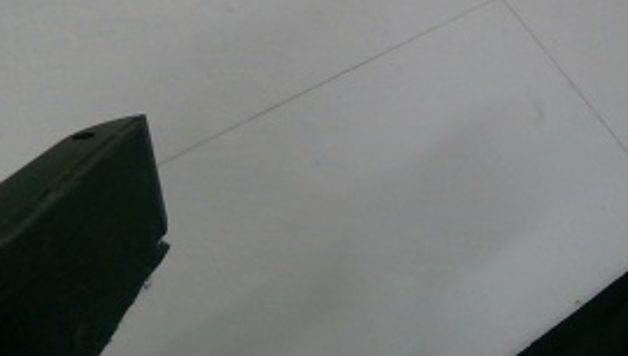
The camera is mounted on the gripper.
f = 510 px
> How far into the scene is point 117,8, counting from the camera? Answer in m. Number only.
0.185
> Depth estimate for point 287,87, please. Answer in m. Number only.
0.174
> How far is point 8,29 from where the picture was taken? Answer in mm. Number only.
181
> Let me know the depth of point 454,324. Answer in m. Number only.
0.146
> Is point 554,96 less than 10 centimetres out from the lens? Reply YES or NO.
NO
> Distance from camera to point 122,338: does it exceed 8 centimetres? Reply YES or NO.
YES
